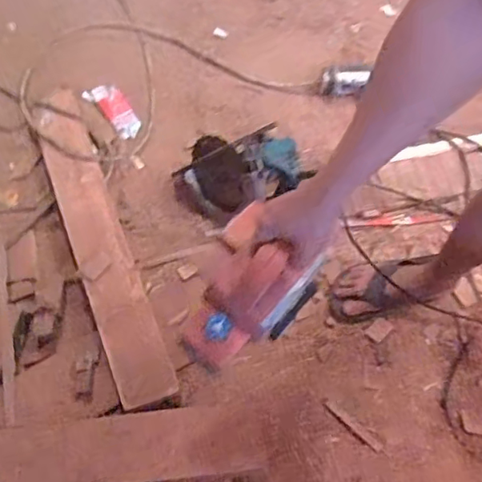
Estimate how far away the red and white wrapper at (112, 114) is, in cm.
131.6
